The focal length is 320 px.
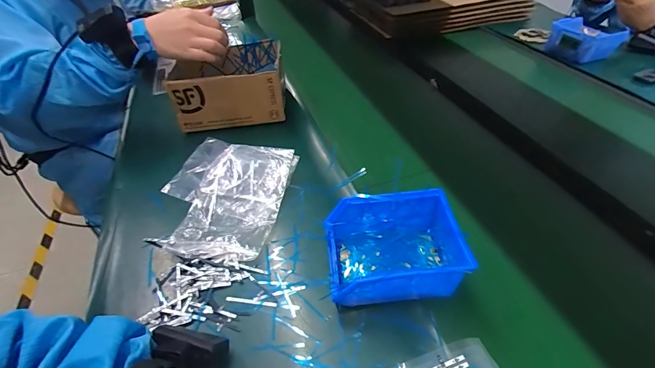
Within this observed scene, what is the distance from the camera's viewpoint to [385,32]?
977 millimetres

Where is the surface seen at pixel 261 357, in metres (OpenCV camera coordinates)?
(-0.067, 0.177, 0.332)

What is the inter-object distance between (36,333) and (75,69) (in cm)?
41.9

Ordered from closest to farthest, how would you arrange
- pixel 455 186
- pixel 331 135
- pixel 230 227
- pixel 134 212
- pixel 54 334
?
pixel 54 334, pixel 230 227, pixel 134 212, pixel 455 186, pixel 331 135

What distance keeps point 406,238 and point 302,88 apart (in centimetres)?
49.8

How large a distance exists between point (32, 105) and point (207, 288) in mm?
452

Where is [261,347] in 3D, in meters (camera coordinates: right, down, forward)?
(-0.069, 0.169, 0.335)

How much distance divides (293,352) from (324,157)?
0.312m

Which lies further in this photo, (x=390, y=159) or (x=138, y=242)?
(x=390, y=159)

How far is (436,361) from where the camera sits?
0.309 m

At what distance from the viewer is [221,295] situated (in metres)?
0.378

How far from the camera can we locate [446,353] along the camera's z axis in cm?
31.4

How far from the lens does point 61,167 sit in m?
0.807

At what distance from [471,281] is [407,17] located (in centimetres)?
73.3

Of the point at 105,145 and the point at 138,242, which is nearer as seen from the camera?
the point at 138,242

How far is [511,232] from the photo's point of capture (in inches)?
25.06

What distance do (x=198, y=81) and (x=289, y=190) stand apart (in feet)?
0.843

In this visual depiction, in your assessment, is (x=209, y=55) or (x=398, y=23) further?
(x=398, y=23)

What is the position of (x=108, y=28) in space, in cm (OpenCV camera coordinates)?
(-33.9, -24.2, 50.3)

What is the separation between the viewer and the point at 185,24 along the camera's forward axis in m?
0.518

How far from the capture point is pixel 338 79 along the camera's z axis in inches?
31.67

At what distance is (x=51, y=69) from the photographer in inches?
20.17

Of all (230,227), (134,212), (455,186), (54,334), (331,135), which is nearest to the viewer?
(54,334)
